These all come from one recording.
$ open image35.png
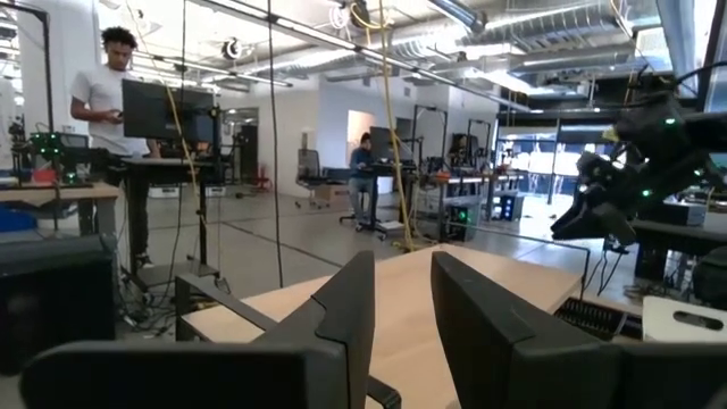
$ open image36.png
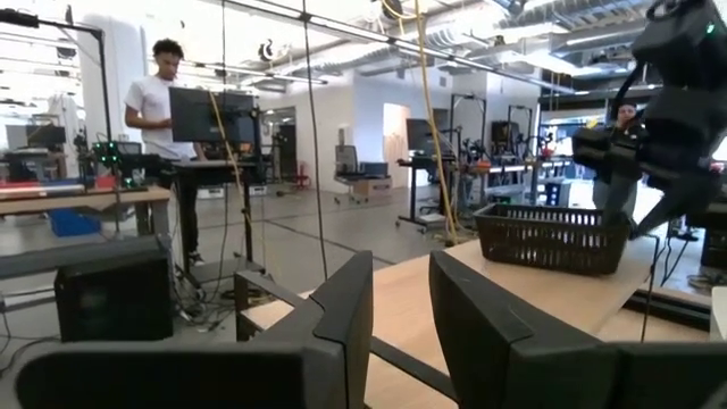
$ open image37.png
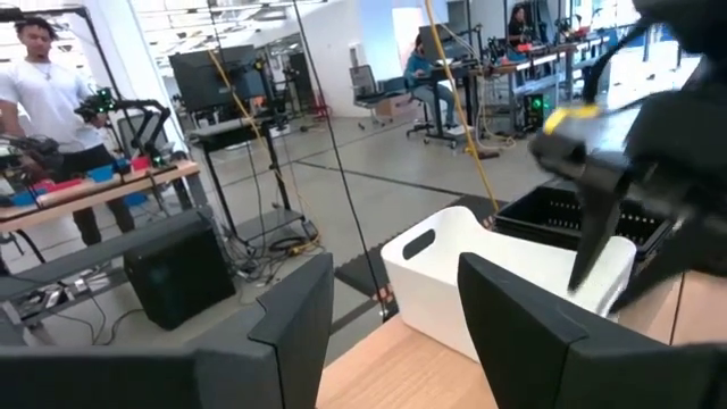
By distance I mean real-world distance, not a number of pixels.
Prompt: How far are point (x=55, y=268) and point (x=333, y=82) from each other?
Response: 5.19 meters

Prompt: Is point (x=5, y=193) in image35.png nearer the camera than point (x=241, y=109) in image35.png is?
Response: yes

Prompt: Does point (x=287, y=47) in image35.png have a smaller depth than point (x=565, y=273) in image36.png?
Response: no

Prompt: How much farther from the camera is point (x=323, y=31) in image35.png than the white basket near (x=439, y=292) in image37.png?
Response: 4.27 meters

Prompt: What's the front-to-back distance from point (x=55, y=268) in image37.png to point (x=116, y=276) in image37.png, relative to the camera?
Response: 0.33 meters

